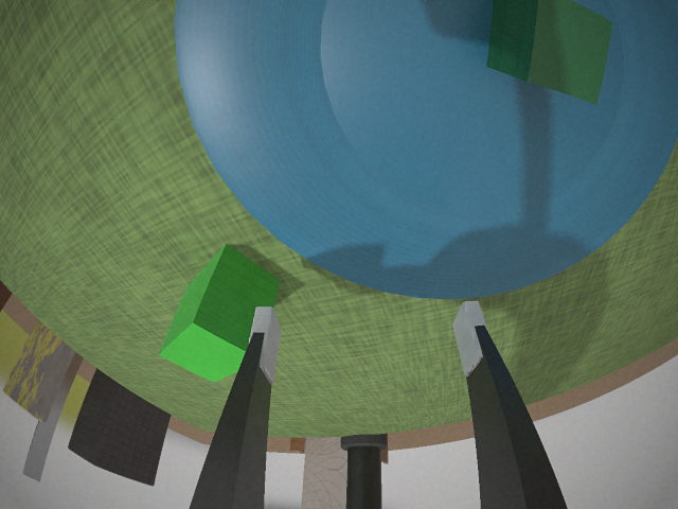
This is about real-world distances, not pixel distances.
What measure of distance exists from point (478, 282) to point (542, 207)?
2.36 inches

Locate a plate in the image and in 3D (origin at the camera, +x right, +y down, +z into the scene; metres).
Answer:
[425, 137], at (0.038, -0.051, 0.119)

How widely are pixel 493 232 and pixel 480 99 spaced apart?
74 mm

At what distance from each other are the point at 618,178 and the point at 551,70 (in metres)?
0.105

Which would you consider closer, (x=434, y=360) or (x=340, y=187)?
(x=340, y=187)

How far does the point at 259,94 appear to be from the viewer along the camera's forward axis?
0.102m

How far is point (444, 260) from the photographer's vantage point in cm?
15.8

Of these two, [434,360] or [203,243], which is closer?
[203,243]

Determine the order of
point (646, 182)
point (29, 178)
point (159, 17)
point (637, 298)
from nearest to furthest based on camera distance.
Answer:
1. point (159, 17)
2. point (646, 182)
3. point (29, 178)
4. point (637, 298)

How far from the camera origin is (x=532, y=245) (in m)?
0.148

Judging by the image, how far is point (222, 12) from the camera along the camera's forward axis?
0.252 ft

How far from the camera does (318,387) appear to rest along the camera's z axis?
1.013ft

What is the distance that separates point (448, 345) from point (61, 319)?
1.545 ft

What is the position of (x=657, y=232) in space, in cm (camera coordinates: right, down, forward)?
(26.8, -1.8, 14.4)

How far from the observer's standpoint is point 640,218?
0.139m

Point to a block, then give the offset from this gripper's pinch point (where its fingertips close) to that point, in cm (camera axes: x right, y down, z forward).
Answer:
(218,315), offset (-7.5, 0.1, 0.3)

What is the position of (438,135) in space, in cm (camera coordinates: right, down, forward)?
(4.3, -5.2, 11.8)

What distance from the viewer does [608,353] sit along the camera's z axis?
0.287m

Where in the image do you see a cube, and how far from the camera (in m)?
(551, 45), 0.059 m

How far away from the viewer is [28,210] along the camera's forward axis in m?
0.150
